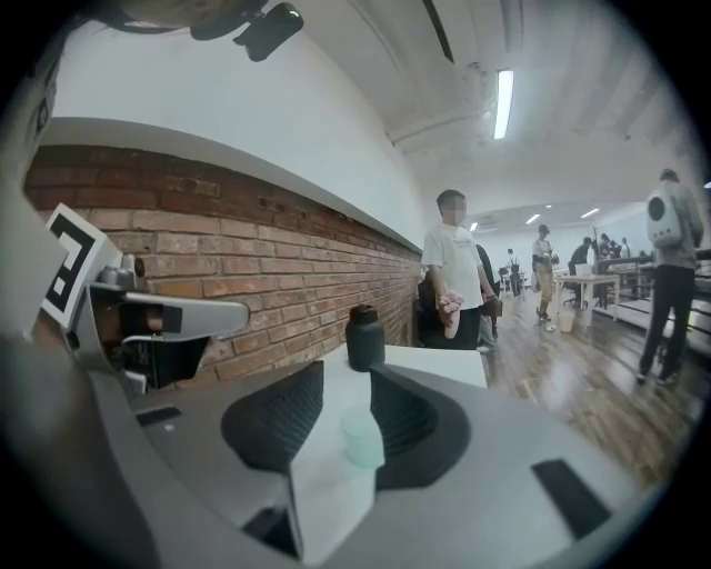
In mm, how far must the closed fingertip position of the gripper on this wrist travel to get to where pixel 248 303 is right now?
451

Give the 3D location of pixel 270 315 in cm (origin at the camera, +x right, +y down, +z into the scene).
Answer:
(-25.3, 10.0, 51.2)

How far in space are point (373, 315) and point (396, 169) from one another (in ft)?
5.627

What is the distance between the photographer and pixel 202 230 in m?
0.354

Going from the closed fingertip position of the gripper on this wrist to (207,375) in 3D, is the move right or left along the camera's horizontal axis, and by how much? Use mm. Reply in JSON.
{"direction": "left", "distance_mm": 361}

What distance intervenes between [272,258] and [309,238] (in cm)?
20.2

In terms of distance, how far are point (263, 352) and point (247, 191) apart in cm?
52.5

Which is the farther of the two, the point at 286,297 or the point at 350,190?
the point at 350,190

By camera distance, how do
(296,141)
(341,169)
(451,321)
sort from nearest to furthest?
(296,141) < (341,169) < (451,321)

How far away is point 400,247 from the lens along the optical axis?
5.713 ft

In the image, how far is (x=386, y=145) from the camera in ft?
4.638

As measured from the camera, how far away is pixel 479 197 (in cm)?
232.9

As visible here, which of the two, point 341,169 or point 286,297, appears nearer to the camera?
point 286,297

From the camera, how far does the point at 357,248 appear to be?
99.3 cm

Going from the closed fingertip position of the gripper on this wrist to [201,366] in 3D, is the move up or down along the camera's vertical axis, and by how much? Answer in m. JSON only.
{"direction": "down", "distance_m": 0.157}

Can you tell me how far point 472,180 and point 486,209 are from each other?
0.577m

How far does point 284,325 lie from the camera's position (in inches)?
21.75

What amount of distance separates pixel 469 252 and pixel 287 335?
121.1 centimetres

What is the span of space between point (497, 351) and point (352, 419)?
2.327m

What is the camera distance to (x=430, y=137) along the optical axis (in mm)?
1729

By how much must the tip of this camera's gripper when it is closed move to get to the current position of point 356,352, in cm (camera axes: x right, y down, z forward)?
(3.3, 17.5, 42.6)

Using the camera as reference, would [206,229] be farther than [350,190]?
No

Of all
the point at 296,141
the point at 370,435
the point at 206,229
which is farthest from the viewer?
the point at 296,141

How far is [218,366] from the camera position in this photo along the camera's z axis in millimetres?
357

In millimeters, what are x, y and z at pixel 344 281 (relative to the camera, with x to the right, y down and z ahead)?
(-17, -14, 865)

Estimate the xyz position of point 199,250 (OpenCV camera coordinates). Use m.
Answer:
(-0.387, -0.088, 0.347)

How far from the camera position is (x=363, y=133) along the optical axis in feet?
3.168
